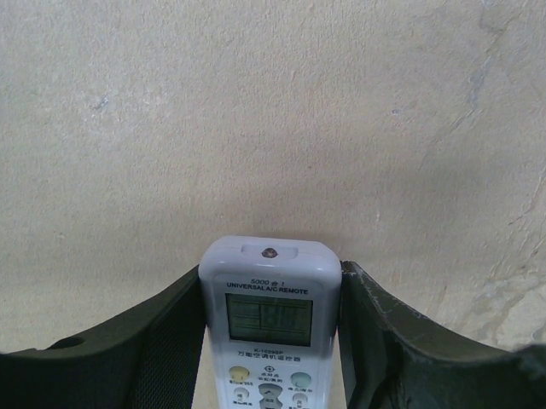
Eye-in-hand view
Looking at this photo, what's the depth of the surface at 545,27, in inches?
Roughly 5.5 inches from the viewpoint.
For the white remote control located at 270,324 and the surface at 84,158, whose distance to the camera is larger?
The surface at 84,158 lies farther out.
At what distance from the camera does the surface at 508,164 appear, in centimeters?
The depth is 15.6 centimeters.
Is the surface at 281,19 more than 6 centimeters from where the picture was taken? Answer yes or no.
Yes.
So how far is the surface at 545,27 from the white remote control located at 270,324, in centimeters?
I'd say 15.9 centimeters.
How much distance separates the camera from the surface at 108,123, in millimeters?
Roughly 151 millimeters from the viewpoint.
